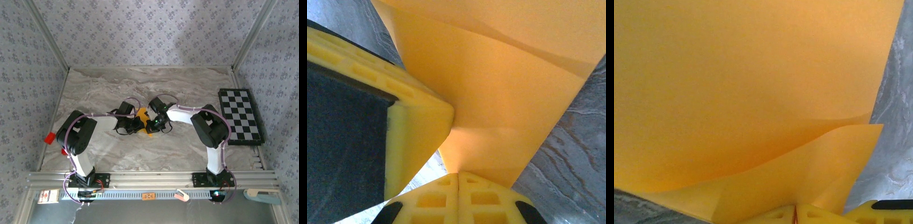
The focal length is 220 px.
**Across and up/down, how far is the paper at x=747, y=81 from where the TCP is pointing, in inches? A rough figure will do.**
0 inches to the left, 2 inches up.

